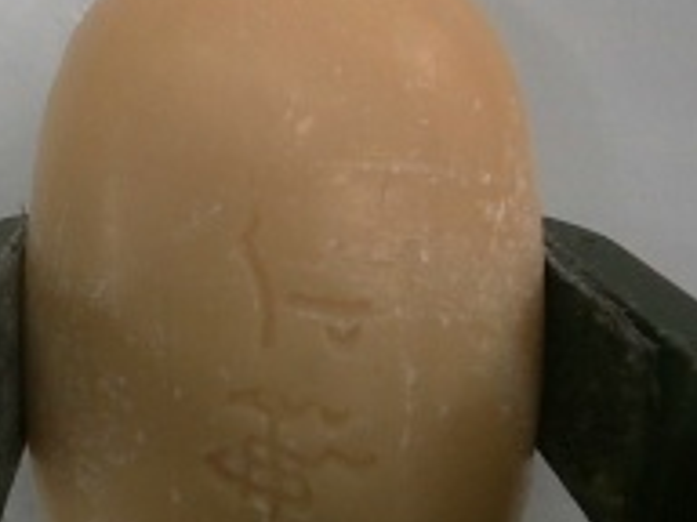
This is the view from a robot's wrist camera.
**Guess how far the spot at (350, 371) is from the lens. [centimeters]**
7.0

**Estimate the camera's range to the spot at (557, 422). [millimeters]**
86

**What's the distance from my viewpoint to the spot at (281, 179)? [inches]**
2.7

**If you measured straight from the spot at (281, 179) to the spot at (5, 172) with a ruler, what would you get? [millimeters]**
50

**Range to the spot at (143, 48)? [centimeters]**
6.9

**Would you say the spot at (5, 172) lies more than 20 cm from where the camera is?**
No

